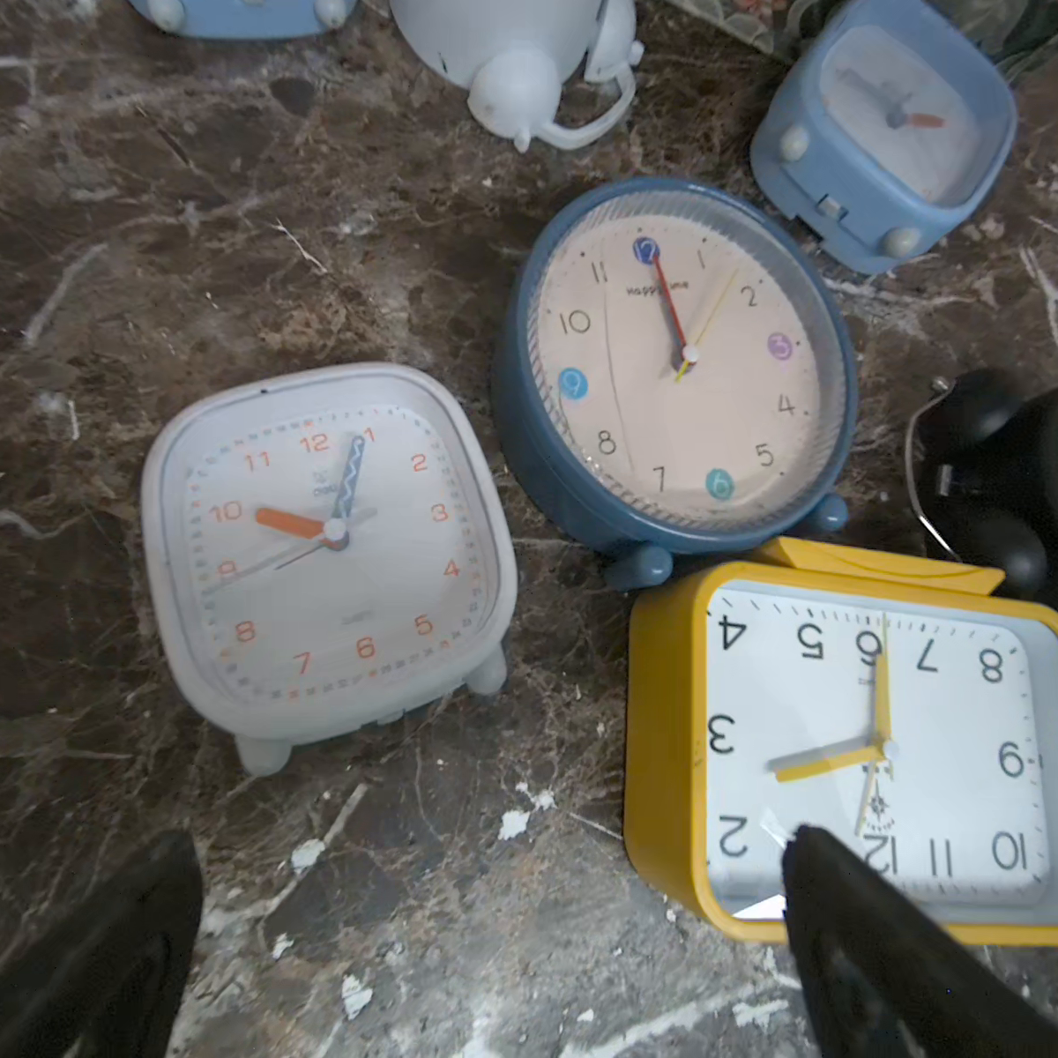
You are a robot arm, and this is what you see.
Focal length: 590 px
Prompt: With a barrier placed midway between the yellow square clock seen at (846, 696) and the white clock seen at (330, 553), which side of it in the image, left or right, would the arm reach to grab the yellow square clock seen at (846, 696)?
1) right 2) left
Response: 1

Prompt: Copying the photo's arrangement of the white clock seen at (330, 553) and the yellow square clock seen at (846, 696) onto a shelf, which side would the white clock seen at (330, 553) occupy, right or left?
1) right 2) left
Response: 2

